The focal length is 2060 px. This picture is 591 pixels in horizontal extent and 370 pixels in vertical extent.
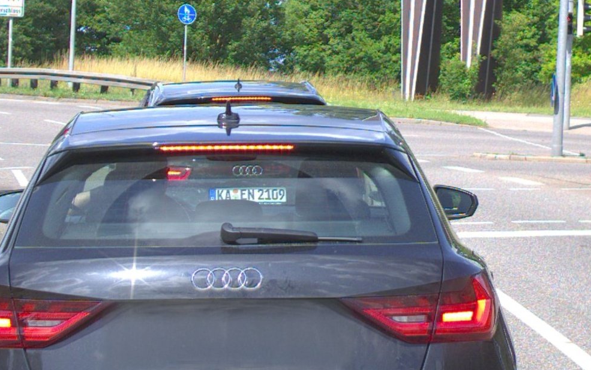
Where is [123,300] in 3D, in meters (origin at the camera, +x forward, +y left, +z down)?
(5.77, 0.48, 0.32)

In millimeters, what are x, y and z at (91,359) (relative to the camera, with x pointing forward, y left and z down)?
(5731, 565, 479)

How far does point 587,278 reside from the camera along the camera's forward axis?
1515cm

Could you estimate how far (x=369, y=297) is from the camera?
19.3 ft

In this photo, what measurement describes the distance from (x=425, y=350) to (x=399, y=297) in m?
0.19

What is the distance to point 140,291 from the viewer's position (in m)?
5.73

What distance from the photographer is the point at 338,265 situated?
5.79 meters

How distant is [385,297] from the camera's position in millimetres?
5896

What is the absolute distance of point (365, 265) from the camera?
18.6ft

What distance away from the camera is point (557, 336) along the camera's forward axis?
11.9 meters

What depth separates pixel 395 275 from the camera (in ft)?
18.9

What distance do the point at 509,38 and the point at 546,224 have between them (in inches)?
1756

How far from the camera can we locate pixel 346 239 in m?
6.05

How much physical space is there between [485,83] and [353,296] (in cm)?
5743

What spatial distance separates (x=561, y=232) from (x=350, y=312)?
13.4 m

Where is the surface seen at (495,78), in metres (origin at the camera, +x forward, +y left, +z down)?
(62.79, -6.14, -3.24)

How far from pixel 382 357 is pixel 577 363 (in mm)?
5132
